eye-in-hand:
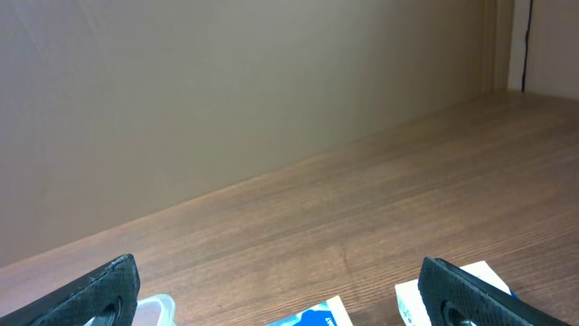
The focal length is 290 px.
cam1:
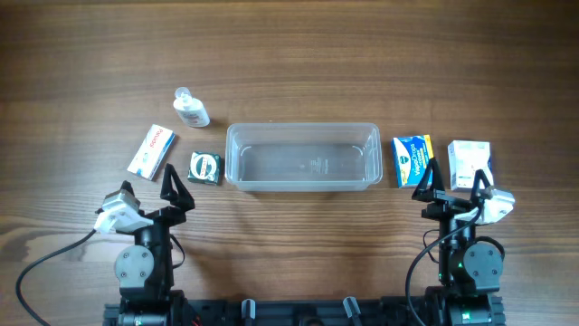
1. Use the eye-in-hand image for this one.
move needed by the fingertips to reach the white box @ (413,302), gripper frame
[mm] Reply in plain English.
100 mm to the right, 128 mm down and 94 mm forward from the fingertips.
